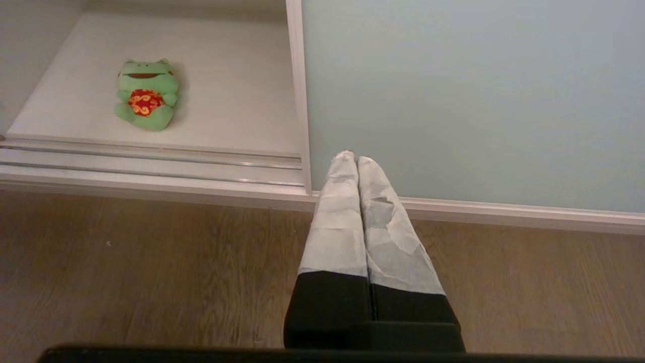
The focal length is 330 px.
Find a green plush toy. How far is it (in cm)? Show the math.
Position in the image: (148, 83)
Edge pixels: (142, 128), (150, 62)
Size in pixels = √((150 − 142)² + (128 − 62)²) = 66 px
Actual size ≈ 15.3 cm
Depth = focal length × actual size ÷ size in pixels = 330 × 15.3 ÷ 66 = 76.5 cm
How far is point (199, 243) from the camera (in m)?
0.702
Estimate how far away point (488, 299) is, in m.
0.672
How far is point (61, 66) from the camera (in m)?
0.815
